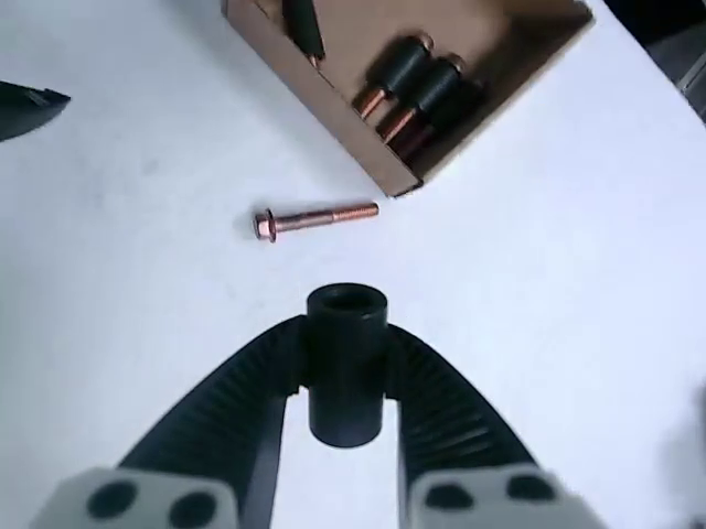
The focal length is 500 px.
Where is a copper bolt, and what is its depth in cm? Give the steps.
Position in the image: (314, 218)
Edge pixels: (254, 226), (355, 219)
Span in pixels = √((355 - 254)² + (226 - 219)²) = 101 px
True span ≈ 6.0 cm
Distance from the camera = focal length · true span / span in pixels = 500 · 6.0 / 101 = 29.7 cm
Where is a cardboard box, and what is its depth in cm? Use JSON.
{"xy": [332, 116], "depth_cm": 27.9}
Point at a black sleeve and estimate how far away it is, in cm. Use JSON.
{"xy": [348, 376], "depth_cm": 12.5}
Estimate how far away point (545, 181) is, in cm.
33.5
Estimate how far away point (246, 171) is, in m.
0.28
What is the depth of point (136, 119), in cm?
26.9
